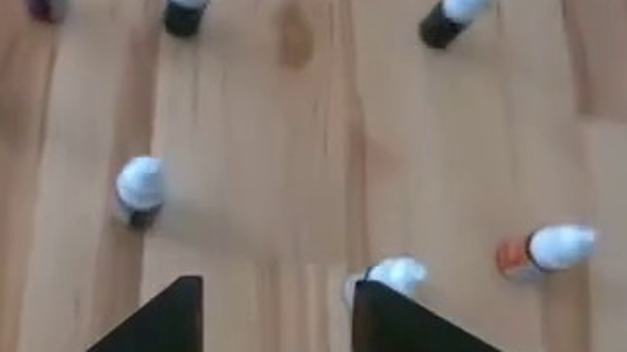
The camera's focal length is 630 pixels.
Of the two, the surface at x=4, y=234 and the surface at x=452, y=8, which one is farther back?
The surface at x=452, y=8.
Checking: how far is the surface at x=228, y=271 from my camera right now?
26.1 centimetres.
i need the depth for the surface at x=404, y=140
31.2 centimetres.
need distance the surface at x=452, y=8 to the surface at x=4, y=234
22.6 centimetres.
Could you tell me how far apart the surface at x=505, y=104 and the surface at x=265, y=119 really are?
13.0 centimetres.
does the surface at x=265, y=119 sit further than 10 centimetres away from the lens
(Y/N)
Y.
